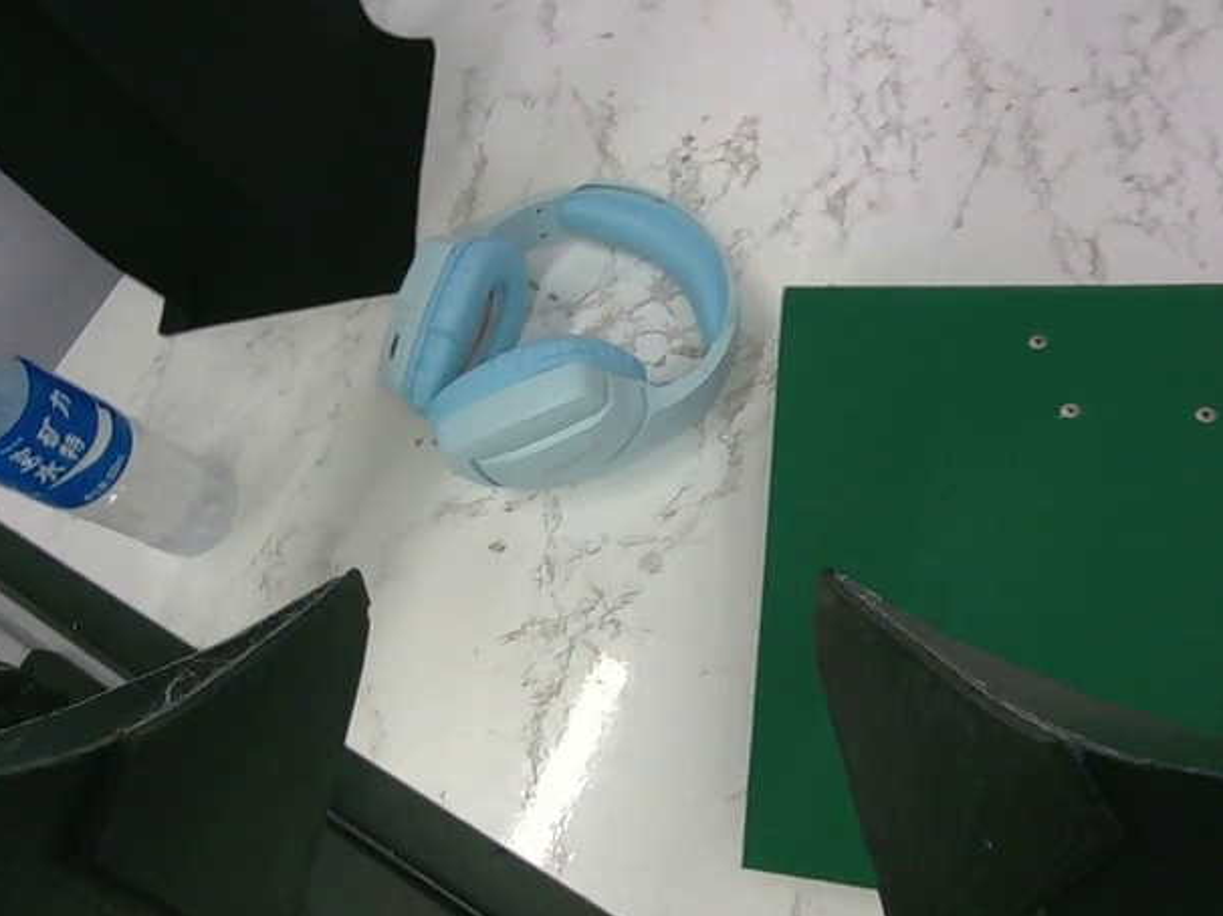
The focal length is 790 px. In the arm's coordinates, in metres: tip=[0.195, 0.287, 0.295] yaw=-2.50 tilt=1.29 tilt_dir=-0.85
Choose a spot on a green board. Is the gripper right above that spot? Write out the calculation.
Green board: at (1012, 459)
Going straight down, the gripper lands at: (738, 741)
Error right in the picture ≈ 0.139 m
Error up in the picture ≈ 0.113 m
Picture right, in the arm's axes = (cos(yaw), sin(yaw)) = (cos(-2.50), sin(-2.50)) = (-0.801, -0.598)
Picture up, in the arm's axes = (-sin(yaw), cos(yaw)) = (0.598, -0.801)
Move = error right × picture right + error up × picture up = 0.139 × (-0.801, -0.598) + 0.113 × (0.598, -0.801) = (-0.044, -0.174) m
Target = tip + move = (0.195, 0.287) + (-0.044, -0.174) = (0.151, 0.113) m
Distance to move = √((-0.044)² + (-0.174)²) = 0.179 m
Lined up (within 0.02 m)? 0.179 ≥ 0.02, so no
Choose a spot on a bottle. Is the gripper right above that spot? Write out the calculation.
Bottle: at (39, 434)
Going straight down, the gripper lands at: (738, 741)
Error right in the picture ≈ -0.318 m
Error up in the picture ≈ 0.141 m
Picture right, in the arm's axes = (cos(yaw), sin(yaw)) = (cos(-2.50), sin(-2.50)) = (-0.801, -0.598)
Picture up, in the arm's axes = (-sin(yaw), cos(yaw)) = (0.598, -0.801)
Move = error right × picture right + error up × picture up = -0.318 × (-0.801, -0.598) + 0.141 × (0.598, -0.801) = (0.339, 0.077) m
Target = tip + move = (0.195, 0.287) + (0.339, 0.077) = (0.534, 0.364) m
Distance to move = √(0.339² + 0.077²) = 0.348 m
Lined up (within 0.02 m)? 0.348 ≥ 0.02, so no
